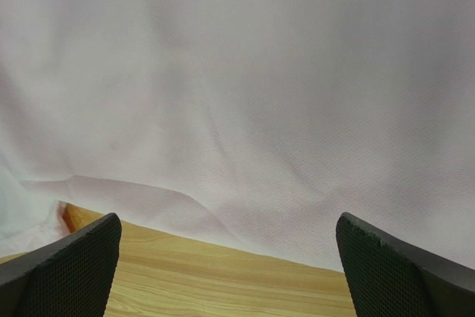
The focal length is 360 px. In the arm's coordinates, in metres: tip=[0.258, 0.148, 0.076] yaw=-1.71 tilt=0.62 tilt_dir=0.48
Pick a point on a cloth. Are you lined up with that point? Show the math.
Cloth: at (225, 107)
Spot straight below the gripper: (277, 162)
Gap right in the picture ≈ -0.031 m
Gap up in the picture ≈ 0.030 m
Picture right, in the arm's axes = (cos(yaw), sin(yaw)) = (cos(-1.71), sin(-1.71)) = (-0.139, -0.990)
Picture up, in the arm's axes = (-sin(yaw), cos(yaw)) = (0.990, -0.139)
Move = gap right · picture right + gap up · picture up = -0.031 · (-0.139, -0.990) + 0.030 · (0.990, -0.139) = (0.034, 0.027) m
Target = tip + move = (0.258, 0.148) + (0.034, 0.027) = (0.292, 0.175) m
Distance to move = √(0.034² + 0.027²) = 0.043 m
Lined up (within 0.02 m)? 0.043 ≥ 0.02, so no
